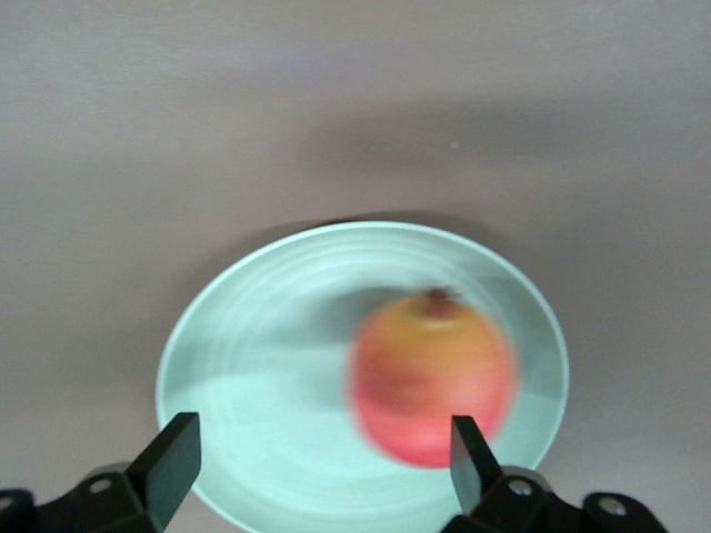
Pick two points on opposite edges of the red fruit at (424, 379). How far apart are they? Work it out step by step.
Actual span ≈ 7.9 cm
Endpoints: (358, 422), (499, 332)
Apparent span = √((499 - 358)² + (422 - 332)²) = 167 px
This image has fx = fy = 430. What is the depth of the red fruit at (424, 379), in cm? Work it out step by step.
Distance = focal length × actual span / apparent span = 430 × 7.9 / 167 = 20.3 cm
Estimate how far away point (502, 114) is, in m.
0.21
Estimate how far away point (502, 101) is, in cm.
20.8
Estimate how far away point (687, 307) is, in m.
0.26
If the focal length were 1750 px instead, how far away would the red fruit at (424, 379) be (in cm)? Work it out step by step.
Distance = focal length × actual span / apparent span = 1750 × 7.9 / 167 = 82.8 cm
